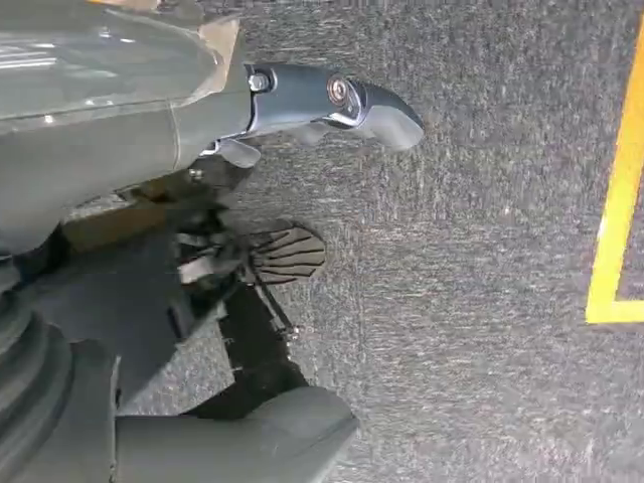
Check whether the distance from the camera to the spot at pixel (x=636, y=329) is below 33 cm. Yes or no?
No
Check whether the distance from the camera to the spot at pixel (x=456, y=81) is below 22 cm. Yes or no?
No
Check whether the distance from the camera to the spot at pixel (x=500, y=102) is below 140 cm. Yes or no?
Yes
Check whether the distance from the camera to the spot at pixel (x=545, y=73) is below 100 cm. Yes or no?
Yes
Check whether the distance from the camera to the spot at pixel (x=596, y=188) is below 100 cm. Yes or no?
Yes
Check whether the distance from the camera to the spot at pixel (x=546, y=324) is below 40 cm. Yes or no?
No
